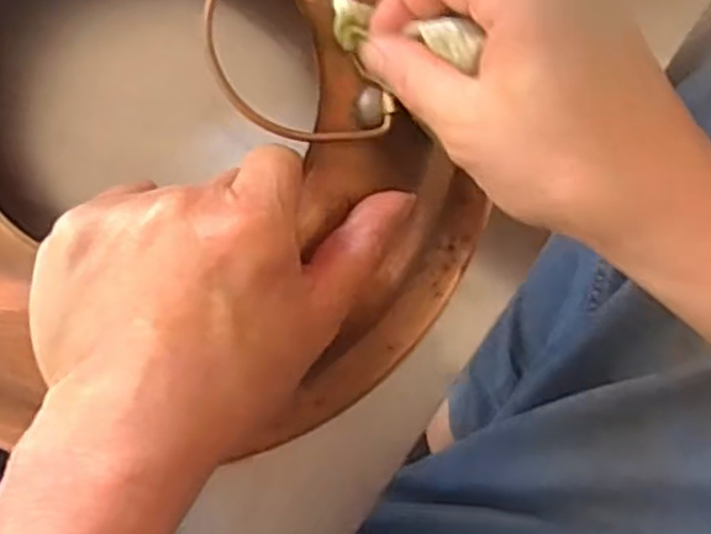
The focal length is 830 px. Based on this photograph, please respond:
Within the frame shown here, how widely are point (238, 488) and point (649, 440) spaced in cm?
19.9

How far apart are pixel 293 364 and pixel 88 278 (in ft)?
0.240

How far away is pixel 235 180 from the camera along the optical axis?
0.910 ft

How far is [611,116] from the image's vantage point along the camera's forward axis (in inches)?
9.64

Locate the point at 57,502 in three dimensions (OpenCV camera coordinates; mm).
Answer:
(-93, 71, 269)

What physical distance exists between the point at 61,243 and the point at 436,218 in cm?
15.0

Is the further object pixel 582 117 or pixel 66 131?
pixel 66 131

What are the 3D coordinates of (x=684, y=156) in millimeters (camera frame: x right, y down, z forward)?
(97, -34, 250)

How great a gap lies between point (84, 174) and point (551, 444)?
0.262m

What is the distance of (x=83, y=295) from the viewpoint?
27.2 cm

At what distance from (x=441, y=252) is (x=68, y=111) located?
170mm

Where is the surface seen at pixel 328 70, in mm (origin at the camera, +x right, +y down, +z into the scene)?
(-10, -74, 303)

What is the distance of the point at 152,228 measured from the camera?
0.862 feet

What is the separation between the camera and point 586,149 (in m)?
0.248

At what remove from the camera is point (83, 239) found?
273mm

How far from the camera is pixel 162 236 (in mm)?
261

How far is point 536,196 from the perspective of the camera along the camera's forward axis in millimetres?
261

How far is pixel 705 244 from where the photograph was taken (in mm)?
249

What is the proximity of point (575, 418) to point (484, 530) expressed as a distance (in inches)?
2.78
